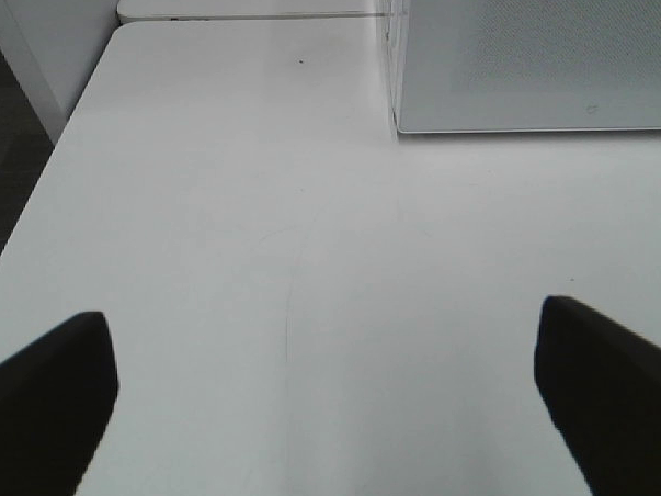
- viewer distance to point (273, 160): 20.7 inches
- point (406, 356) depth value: 15.5 inches
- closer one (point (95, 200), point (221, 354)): Point (221, 354)
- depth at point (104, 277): 17.6 inches
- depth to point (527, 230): 18.1 inches
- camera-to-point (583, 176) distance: 19.5 inches
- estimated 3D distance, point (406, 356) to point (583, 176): 9.8 inches
